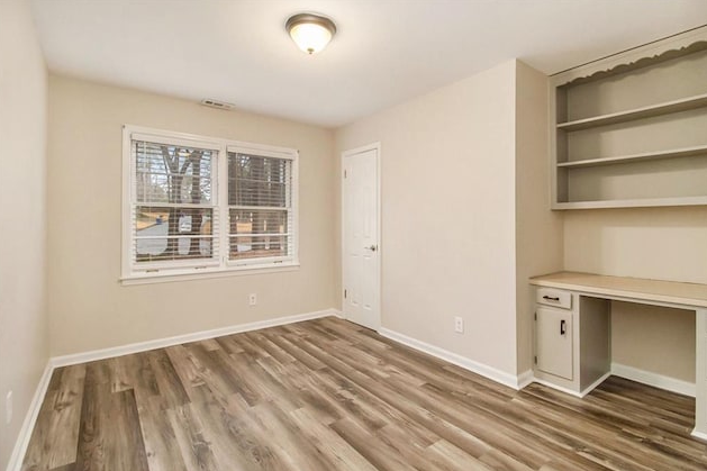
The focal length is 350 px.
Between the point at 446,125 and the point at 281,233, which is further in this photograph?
the point at 281,233

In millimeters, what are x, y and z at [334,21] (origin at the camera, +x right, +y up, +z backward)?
(-122, 1362, -2217)

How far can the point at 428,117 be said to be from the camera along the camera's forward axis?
341 centimetres

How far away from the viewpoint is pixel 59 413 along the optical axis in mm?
2322

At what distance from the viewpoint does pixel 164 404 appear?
2.45 metres

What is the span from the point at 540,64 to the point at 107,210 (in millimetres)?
4021

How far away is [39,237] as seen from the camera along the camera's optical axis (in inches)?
103

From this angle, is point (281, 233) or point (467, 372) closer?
point (467, 372)

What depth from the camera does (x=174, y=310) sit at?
3.64 meters

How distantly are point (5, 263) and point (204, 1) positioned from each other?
1729 millimetres

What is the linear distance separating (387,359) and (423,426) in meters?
1.10

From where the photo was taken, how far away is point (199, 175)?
3.80m

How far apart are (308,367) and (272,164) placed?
8.20 feet

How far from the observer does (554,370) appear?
268 cm

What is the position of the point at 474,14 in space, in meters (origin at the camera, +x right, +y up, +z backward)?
(0.74, 1.36, -2.13)

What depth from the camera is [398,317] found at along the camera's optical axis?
3.78 meters

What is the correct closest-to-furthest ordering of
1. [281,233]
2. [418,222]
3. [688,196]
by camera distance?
1. [688,196]
2. [418,222]
3. [281,233]

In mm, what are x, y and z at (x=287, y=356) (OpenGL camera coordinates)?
(-633, -1158, -3314)

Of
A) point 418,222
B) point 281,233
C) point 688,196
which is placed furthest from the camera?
point 281,233

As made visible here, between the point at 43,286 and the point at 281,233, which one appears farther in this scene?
the point at 281,233

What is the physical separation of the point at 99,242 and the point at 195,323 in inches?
47.9

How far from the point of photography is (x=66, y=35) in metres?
2.40

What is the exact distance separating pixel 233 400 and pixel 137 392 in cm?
76
